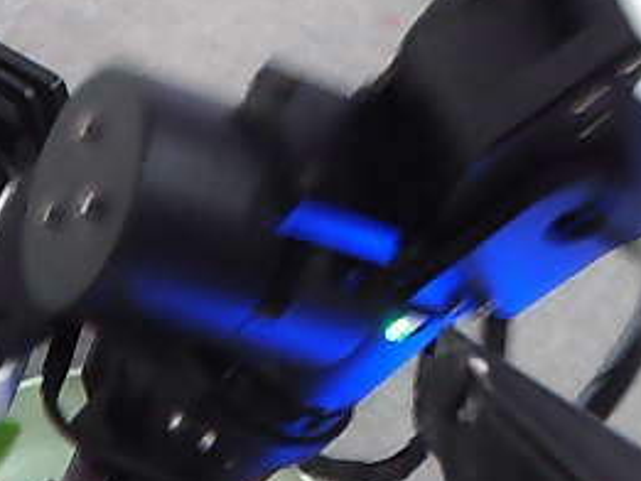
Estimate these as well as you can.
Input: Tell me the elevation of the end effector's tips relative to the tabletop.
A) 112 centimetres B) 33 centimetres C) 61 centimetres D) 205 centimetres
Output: B) 33 centimetres
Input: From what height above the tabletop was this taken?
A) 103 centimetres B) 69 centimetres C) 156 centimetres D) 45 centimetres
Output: D) 45 centimetres
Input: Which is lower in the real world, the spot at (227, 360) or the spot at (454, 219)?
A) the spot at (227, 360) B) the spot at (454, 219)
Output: A) the spot at (227, 360)
